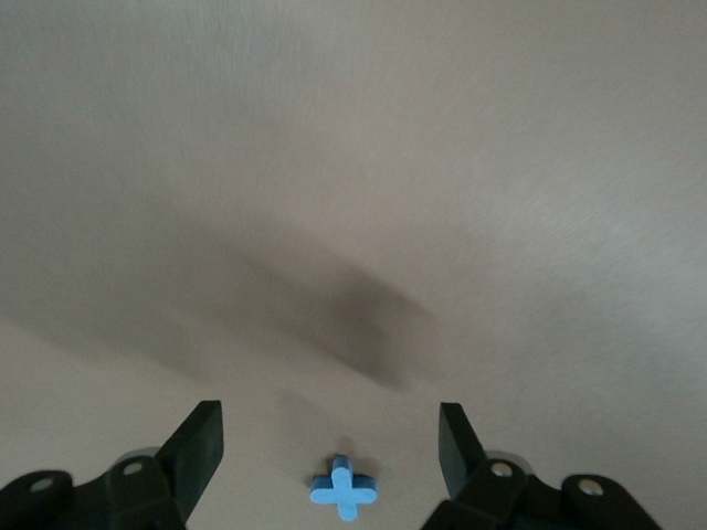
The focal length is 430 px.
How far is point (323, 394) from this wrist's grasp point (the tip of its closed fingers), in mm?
21

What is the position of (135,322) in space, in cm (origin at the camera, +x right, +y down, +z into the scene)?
(-9.3, 2.2, 17.8)

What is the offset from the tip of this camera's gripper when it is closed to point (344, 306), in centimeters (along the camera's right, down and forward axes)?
(0.5, -4.8, 0.7)

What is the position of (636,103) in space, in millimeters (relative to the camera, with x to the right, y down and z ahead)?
(96, -57, 146)

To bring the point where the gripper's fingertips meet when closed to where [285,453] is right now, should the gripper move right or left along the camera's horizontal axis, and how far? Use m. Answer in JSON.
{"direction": "left", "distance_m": 0.022}

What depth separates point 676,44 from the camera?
0.140m

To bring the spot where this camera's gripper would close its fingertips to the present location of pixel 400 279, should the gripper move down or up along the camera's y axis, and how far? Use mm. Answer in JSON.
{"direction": "up", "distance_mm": 58}

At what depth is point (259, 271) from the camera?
169 millimetres

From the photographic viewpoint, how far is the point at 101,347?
0.182 metres

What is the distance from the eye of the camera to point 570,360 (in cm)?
17.3

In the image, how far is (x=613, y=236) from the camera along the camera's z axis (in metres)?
0.159

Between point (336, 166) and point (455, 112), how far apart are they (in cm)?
4.6

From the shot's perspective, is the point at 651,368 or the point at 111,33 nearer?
the point at 111,33

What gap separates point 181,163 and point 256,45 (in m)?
0.050

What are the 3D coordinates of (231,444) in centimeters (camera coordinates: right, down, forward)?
(-5.7, 7.9, 19.2)

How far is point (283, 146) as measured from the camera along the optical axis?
156 millimetres

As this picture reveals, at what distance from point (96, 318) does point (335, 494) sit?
0.128 m

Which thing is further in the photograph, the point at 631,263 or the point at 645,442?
the point at 645,442

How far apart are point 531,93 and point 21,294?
21.4 centimetres

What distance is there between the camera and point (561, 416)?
0.593ft

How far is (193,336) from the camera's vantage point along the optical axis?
17.8 cm

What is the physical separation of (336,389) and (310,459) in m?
0.039

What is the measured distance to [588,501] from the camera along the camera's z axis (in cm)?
9.5

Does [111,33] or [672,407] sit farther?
[672,407]

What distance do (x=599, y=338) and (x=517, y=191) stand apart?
0.228 ft
